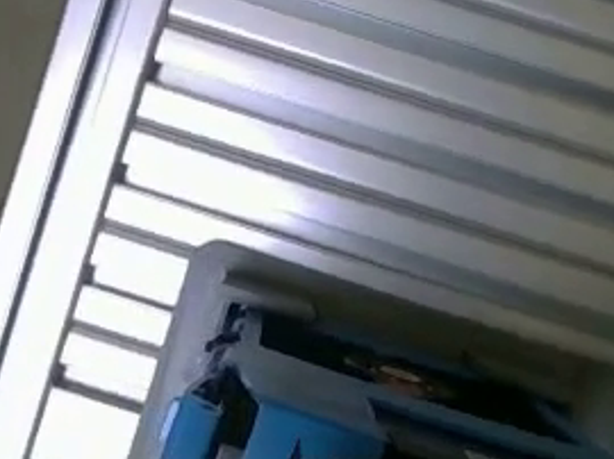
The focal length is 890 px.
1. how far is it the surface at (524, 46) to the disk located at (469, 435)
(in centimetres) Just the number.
17.3
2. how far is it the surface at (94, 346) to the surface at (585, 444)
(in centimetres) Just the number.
18.3
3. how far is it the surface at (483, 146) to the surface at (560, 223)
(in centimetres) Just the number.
4.1
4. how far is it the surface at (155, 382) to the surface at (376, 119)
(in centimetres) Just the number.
12.8
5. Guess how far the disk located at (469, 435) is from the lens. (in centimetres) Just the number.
21.7
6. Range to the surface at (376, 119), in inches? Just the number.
13.2
